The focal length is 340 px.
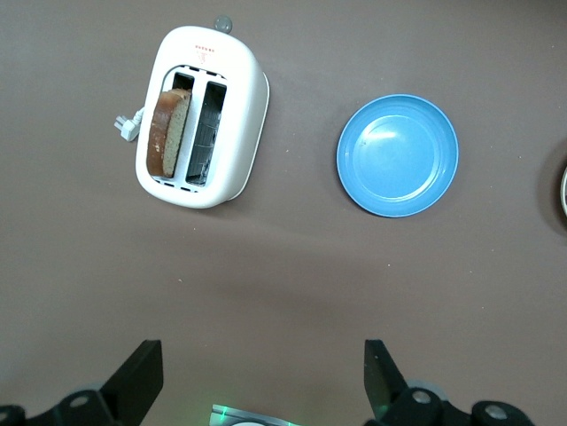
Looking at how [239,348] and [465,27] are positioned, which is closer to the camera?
[465,27]

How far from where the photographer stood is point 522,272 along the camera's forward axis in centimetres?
60.6

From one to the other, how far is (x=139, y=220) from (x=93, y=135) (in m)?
0.166

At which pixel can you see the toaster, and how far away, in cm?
(238, 115), 42.4 cm

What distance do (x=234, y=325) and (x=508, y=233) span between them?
1.697 feet

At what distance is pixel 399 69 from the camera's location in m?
0.557

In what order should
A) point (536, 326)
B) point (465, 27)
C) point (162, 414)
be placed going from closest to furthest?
1. point (465, 27)
2. point (536, 326)
3. point (162, 414)

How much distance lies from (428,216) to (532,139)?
0.210 meters

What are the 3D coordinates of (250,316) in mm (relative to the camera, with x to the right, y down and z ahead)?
(-67, 185, 637)

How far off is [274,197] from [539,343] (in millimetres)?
556

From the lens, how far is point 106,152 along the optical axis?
0.595 metres

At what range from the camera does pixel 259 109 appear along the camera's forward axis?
1.629 ft

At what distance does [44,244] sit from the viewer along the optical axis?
0.627 metres

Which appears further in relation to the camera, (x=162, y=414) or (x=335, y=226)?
(x=162, y=414)

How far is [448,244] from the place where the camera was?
23.70 inches

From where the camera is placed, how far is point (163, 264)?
626 millimetres

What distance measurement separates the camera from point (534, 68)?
550 mm

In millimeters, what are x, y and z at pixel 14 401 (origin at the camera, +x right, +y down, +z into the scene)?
(-546, 371, 688)
